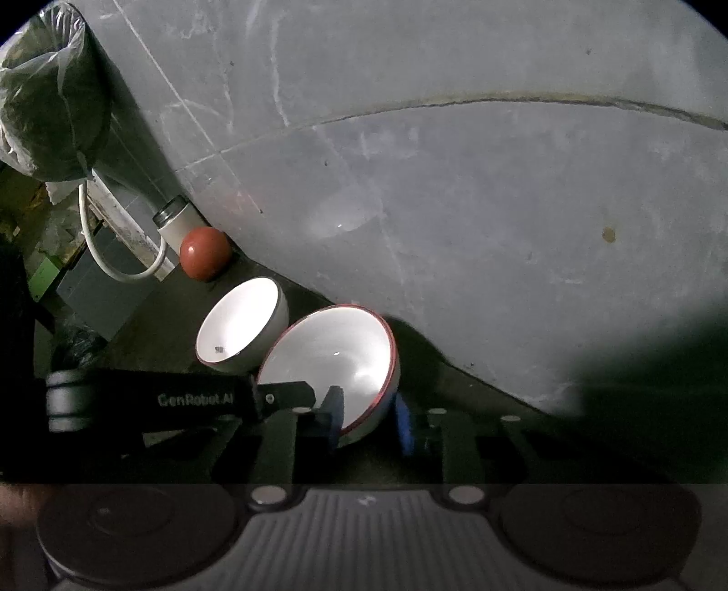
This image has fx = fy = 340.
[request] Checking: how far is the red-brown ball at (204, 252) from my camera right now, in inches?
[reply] Estimated at 15.0 in.
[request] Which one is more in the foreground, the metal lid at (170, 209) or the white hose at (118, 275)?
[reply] The metal lid is in front.
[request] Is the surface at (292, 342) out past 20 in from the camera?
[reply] Nope.
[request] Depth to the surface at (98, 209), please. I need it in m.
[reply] Around 0.574 m.
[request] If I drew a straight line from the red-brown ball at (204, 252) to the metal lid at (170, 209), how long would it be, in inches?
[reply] Around 4.4 in, point to point.
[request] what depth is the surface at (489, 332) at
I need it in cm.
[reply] Around 14.0 cm.
